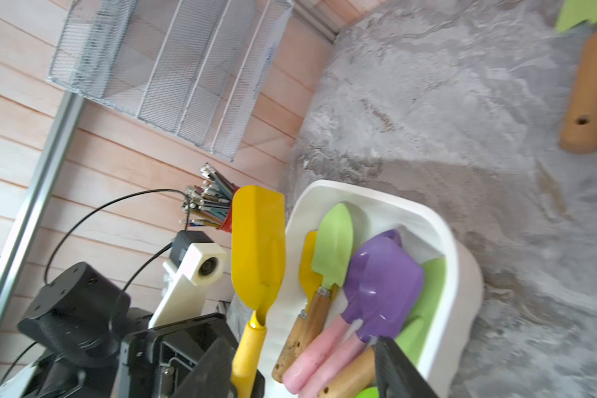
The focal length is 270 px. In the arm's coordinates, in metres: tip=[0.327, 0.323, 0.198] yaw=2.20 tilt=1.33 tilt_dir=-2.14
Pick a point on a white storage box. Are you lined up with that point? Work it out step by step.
White storage box: pixel (457, 245)
Spot straight below the gripper: (535, 390)
Error right in the picture ≈ 0.015 m (measured in the arm's xy plane; from this camera angle, the point appears left of the landing spot)
Error up in the picture ≈ 0.070 m
Picture right, in the arm's axes = (cos(yaw), sin(yaw)) = (cos(2.20), sin(2.20)) = (-0.589, 0.808)
Picture up, in the arm's axes = (-sin(yaw), cos(yaw)) = (-0.808, -0.589)
Move = error right * picture right + error up * picture up = 0.015 * (-0.589, 0.808) + 0.070 * (-0.808, -0.589) = (-0.065, -0.029) m
New position = tip + move = (0.327, 0.323) + (-0.065, -0.029) = (0.262, 0.294) m
Distance to move = sqrt((-0.065)^2 + (-0.029)^2) = 0.071 m
Lined up (within 0.02 m)? 0.071 >= 0.02, so no
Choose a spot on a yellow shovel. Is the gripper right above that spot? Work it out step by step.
Yellow shovel: pixel (259, 245)
Spot straight below the gripper: (535, 390)
Error right in the picture ≈ -0.070 m
Error up in the picture ≈ 0.075 m
Picture right, in the arm's axes = (cos(yaw), sin(yaw)) = (cos(2.20), sin(2.20)) = (-0.589, 0.808)
Picture up, in the arm's axes = (-sin(yaw), cos(yaw)) = (-0.808, -0.589)
Move = error right * picture right + error up * picture up = -0.070 * (-0.589, 0.808) + 0.075 * (-0.808, -0.589) = (-0.019, -0.101) m
New position = tip + move = (0.327, 0.323) + (-0.019, -0.101) = (0.308, 0.222) m
Distance to move = sqrt((-0.019)^2 + (-0.101)^2) = 0.103 m
Lined up (within 0.02 m)? 0.103 >= 0.02, so no
